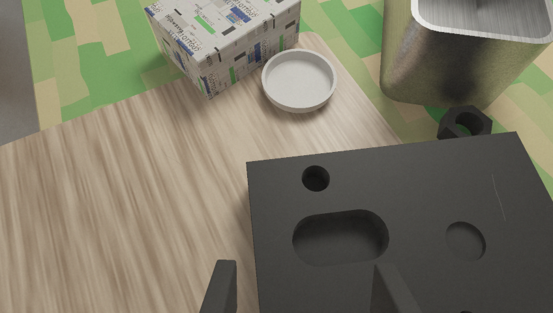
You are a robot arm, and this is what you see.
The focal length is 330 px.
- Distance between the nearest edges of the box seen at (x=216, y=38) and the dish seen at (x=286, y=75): 0.006 m
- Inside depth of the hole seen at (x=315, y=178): 0.019 m
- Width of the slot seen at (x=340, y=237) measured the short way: 0.030 m
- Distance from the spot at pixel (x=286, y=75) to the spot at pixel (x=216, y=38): 0.068 m
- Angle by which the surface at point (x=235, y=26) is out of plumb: 90 degrees
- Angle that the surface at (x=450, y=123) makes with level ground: 1 degree
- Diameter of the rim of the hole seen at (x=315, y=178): 0.018 m
